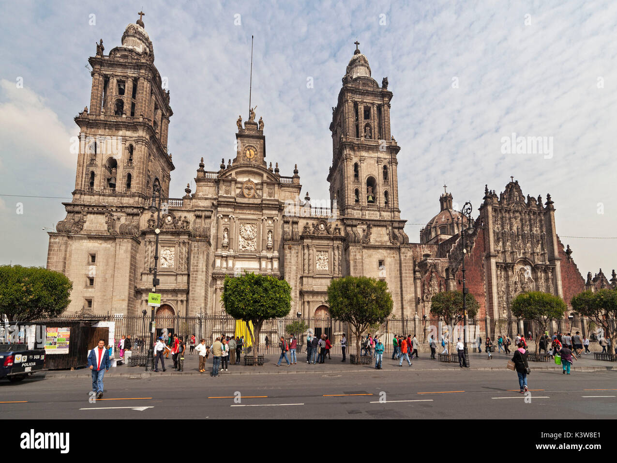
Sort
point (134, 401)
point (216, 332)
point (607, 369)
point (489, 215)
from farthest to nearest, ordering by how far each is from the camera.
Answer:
1. point (489, 215)
2. point (216, 332)
3. point (607, 369)
4. point (134, 401)

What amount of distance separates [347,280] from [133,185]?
81.8ft

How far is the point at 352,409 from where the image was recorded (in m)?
9.49

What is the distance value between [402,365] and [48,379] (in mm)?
17044

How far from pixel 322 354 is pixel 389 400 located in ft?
41.3

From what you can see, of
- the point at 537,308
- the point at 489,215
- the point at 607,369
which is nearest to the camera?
the point at 607,369

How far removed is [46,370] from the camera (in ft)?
60.0

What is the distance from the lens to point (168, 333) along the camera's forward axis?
3170cm

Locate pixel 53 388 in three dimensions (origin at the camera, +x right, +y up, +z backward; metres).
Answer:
(-8.93, -5.50, -13.81)

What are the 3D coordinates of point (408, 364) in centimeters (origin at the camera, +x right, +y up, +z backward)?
(561, -750, -2206)

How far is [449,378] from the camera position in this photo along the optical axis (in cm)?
1609

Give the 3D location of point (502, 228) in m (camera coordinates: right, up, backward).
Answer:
(21.68, 0.30, -43.88)

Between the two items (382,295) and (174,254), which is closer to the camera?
(382,295)

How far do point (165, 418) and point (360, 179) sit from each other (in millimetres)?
36030

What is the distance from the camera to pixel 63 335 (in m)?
18.9

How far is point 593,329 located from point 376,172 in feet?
90.2

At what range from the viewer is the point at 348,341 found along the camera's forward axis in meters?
34.2

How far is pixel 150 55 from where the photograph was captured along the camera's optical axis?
147ft

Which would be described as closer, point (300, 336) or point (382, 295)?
point (382, 295)

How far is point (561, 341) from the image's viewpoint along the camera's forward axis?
26.7 m

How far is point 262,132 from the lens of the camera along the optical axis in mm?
42029

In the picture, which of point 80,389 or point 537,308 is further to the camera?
point 537,308

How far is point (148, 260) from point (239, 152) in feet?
46.4
